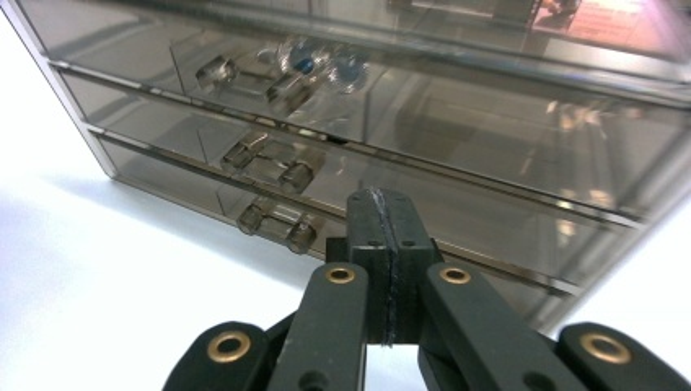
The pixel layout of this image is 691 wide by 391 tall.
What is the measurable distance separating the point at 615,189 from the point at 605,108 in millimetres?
24

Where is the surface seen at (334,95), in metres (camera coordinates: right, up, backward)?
(-0.003, 0.030, -0.106)

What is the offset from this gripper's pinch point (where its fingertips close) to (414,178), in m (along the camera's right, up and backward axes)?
(0.014, 0.012, -0.003)

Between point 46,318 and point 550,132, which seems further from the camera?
point 46,318

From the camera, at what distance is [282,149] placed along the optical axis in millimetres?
130

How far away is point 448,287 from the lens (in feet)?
0.213

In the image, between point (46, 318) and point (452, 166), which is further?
point (46, 318)

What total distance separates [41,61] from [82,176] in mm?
73

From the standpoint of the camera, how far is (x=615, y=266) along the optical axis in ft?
0.342

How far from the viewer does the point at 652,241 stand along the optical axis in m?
0.175

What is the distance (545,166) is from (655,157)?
23 millimetres

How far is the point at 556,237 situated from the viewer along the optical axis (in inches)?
4.23

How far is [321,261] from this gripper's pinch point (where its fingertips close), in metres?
0.063

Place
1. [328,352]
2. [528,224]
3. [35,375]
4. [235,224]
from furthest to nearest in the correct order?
[235,224]
[35,375]
[528,224]
[328,352]

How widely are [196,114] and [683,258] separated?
9.08 inches

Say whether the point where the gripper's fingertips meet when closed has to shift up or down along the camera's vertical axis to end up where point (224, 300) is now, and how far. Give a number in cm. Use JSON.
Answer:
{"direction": "down", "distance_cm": 3.9}

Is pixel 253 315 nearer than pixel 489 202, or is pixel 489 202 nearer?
pixel 489 202

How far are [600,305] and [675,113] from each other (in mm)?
110

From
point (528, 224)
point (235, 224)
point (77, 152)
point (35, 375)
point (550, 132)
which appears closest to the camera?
point (550, 132)

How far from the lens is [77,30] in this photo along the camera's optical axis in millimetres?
131

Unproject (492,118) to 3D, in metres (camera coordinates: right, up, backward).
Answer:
(0.039, 0.020, -0.092)

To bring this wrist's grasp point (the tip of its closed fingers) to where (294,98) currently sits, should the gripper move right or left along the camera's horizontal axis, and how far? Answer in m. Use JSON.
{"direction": "left", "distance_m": 0.024}

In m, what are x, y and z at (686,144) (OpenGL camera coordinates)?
(0.074, 0.011, -0.076)

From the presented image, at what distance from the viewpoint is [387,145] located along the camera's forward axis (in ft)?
0.366

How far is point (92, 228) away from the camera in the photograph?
0.583ft

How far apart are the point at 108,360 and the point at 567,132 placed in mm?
172

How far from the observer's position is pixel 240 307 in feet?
0.492
